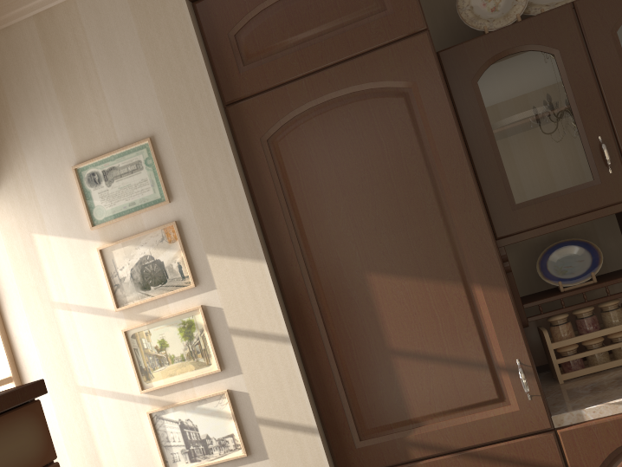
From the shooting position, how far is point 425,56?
209 centimetres

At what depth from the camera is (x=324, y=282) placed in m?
2.17

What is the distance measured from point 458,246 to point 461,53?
2.09ft

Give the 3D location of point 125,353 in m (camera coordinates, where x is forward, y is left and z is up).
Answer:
(2.26, 0.56, -0.36)

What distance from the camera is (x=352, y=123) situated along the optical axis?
214 cm

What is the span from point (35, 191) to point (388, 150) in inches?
42.4

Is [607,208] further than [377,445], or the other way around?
[607,208]

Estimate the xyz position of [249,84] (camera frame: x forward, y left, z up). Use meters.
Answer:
(2.20, 0.17, 0.42)

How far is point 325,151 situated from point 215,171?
32cm

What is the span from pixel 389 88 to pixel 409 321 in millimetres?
639

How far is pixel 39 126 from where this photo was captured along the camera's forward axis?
2.31m

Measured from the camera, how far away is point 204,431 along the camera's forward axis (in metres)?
2.21

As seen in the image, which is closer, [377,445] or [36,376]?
[377,445]

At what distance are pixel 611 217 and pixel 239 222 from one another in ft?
4.09

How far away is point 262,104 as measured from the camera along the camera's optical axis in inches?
86.2

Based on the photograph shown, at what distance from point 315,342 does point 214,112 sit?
71 cm

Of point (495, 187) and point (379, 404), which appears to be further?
point (495, 187)

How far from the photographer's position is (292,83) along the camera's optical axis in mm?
2172

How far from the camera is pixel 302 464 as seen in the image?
7.07ft

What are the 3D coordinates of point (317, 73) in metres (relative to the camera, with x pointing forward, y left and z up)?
(2.16, -0.02, 0.44)

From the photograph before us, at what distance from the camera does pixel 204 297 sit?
7.23ft
